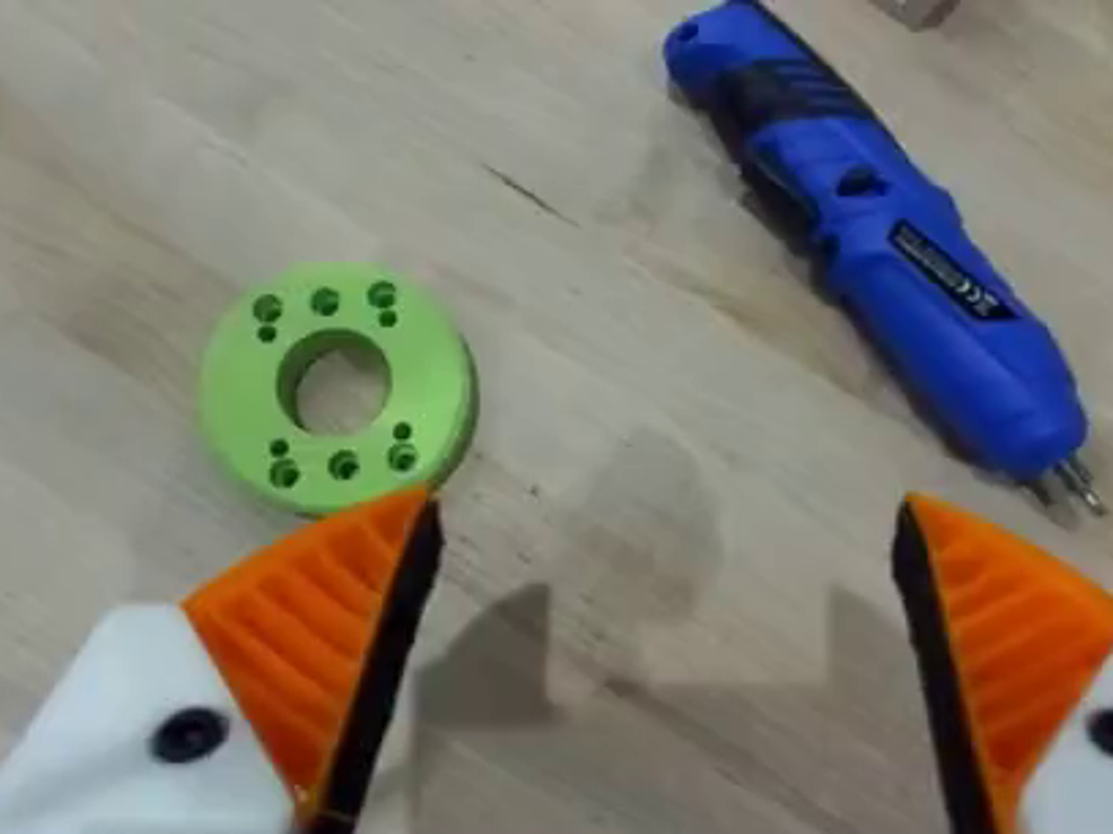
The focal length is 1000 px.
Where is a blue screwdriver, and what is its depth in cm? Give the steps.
Location: (882, 230)
Opposite edges: (837, 306), (958, 216)
Apparent size = √((958 - 837)² + (306 - 216)²) = 151 px
True size ≈ 5.0 cm
Distance = focal length · true size / apparent size = 1000 · 5.0 / 151 = 33.1 cm
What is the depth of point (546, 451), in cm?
35.4
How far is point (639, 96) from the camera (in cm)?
38.5
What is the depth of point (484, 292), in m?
0.364
